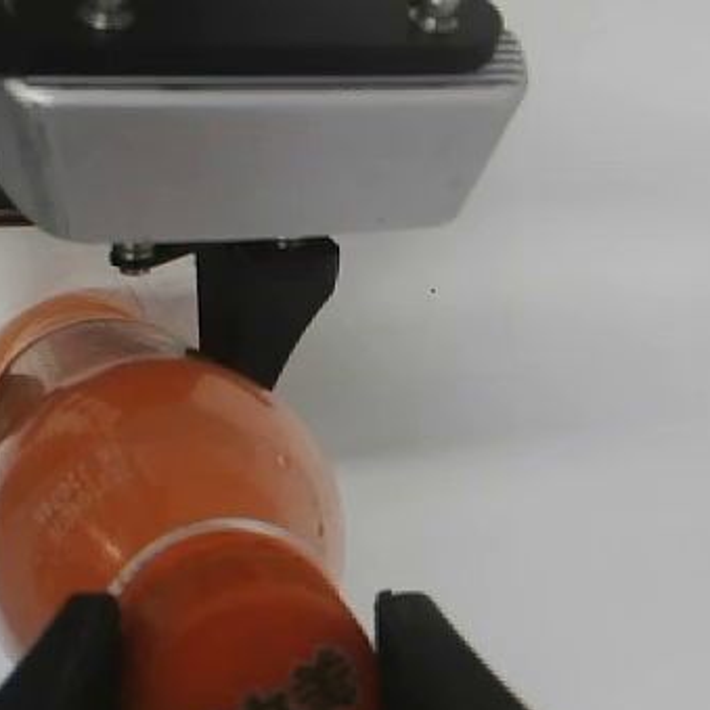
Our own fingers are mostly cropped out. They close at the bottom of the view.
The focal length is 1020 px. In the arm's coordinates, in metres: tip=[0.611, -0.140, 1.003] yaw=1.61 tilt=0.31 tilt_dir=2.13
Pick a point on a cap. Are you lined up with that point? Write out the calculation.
Cap: pixel (250, 706)
Where the gripper would land: (250, 680)
Error right in the image: about -0.004 m
Error up in the image: about 0.003 m
Image right, in the arm's axes = (cos(yaw), sin(yaw)) = (cos(1.61), sin(1.61)) = (-0.039, 0.999)
Image up, in the arm's axes = (-sin(yaw), cos(yaw)) = (-0.999, -0.039)
Move = error right * image right + error up * image up = -0.004 * (-0.039, 0.999) + 0.003 * (-0.999, -0.039) = (-0.003, -0.004) m
Target = tip + move = (0.611, -0.140) + (-0.003, -0.004) = (0.608, -0.144) m
Distance to move = sqrt((-0.003)^2 + (-0.004)^2) = 0.005 m
Lined up (within 0.02 m)? 0.005 < 0.02, so yes
